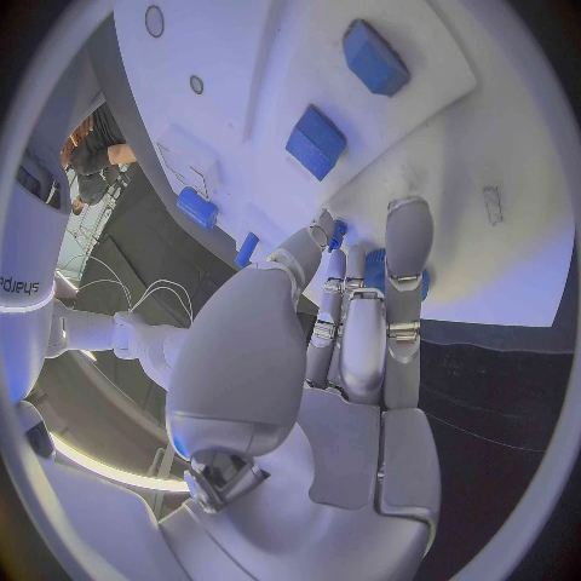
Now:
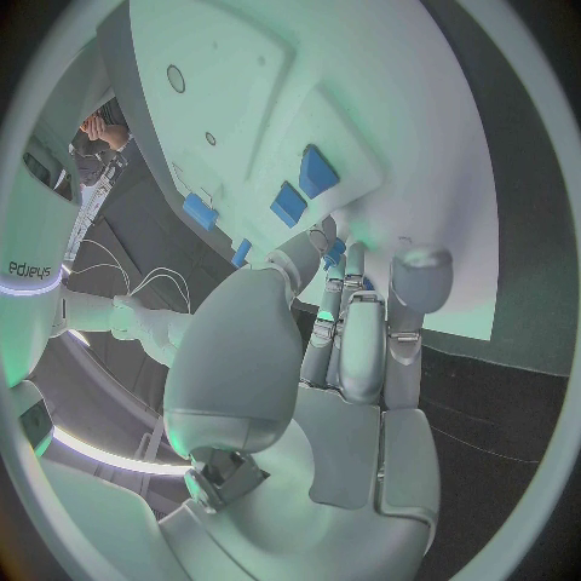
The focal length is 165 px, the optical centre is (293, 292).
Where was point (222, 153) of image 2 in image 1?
[212, 102]
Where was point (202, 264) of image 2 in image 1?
[210, 276]
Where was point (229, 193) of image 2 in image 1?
[226, 169]
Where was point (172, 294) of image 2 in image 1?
[179, 308]
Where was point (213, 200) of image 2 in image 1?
[207, 182]
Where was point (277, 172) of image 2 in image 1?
[295, 94]
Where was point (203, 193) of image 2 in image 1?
[195, 174]
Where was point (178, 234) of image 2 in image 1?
[184, 246]
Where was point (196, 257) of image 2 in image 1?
[203, 269]
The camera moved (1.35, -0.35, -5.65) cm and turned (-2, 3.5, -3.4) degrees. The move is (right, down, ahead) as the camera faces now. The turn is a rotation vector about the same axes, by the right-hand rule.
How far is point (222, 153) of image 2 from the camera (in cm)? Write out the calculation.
Match in image 1: (212, 102)
Lens distortion: too large to triangulate
Depth ≈ 12.0 cm
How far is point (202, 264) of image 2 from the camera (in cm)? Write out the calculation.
Match in image 1: (210, 276)
Lens distortion: too large to triangulate
Depth ≈ 122.7 cm
